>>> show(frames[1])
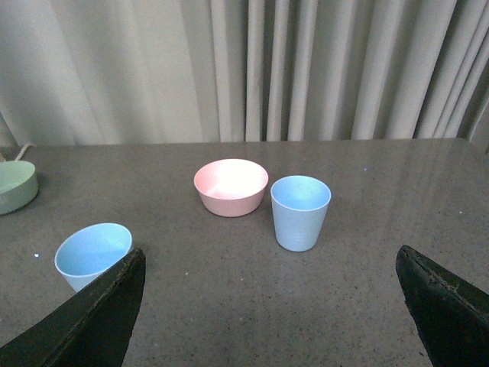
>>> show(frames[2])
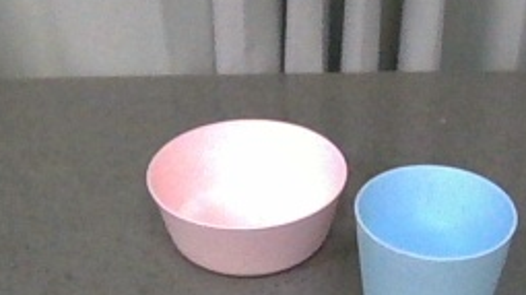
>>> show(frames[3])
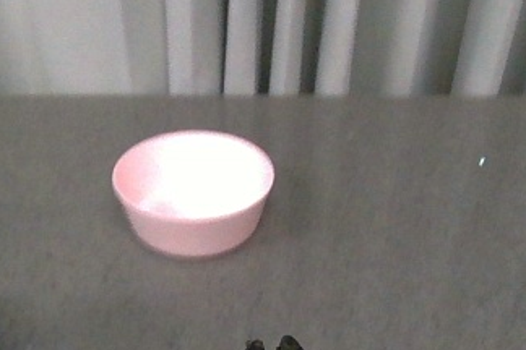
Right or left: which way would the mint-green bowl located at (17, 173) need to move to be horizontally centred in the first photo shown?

right

